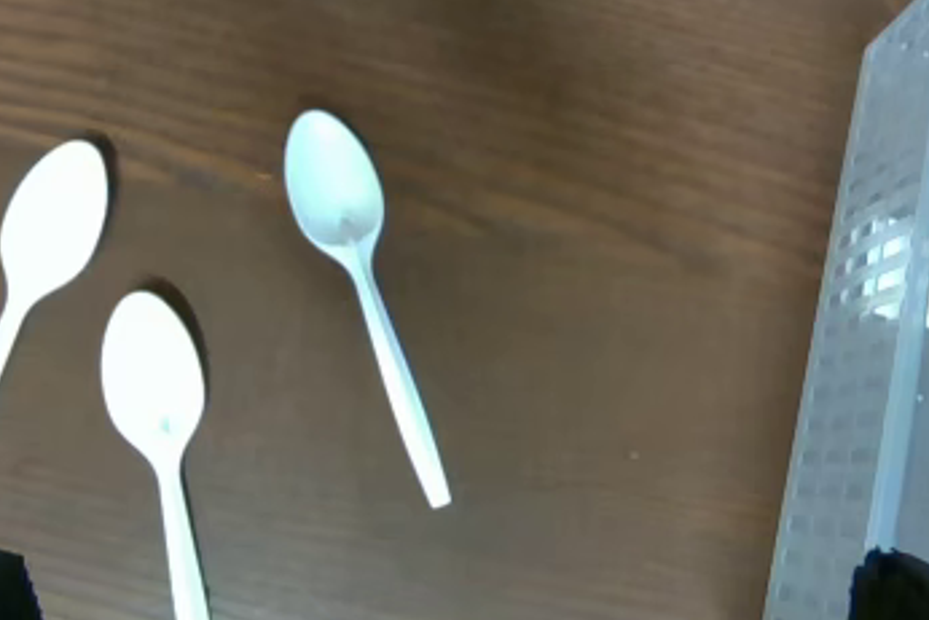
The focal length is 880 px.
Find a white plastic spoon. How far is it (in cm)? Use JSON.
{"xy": [328, 167], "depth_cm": 36.3}
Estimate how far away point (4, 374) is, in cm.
34.4
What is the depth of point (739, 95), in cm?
40.0
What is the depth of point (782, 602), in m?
0.346
